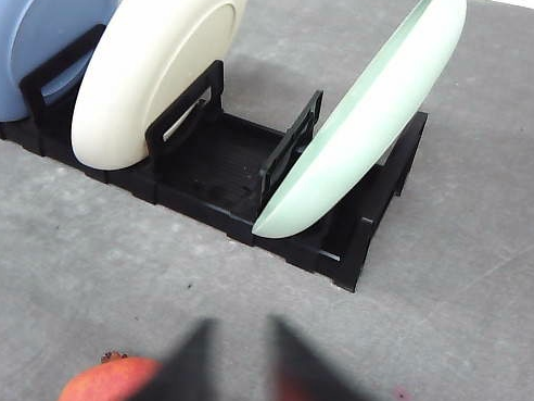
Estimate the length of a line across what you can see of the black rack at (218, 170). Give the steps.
True size ≈ 12.9 cm
Edges: (159, 203), (220, 62)
Apparent size = sqrt((220 - 159)^2 + (203 - 62)^2) = 154 px
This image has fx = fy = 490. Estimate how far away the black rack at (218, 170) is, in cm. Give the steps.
Depth = focal length * true size / apparent size = 490 * 12.9 / 154 = 41.0 cm
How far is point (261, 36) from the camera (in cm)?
57.5
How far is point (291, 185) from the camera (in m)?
0.275
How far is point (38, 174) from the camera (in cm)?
43.5
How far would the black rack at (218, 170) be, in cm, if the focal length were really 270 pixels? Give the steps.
Depth = focal length * true size / apparent size = 270 * 12.9 / 154 = 22.6 cm
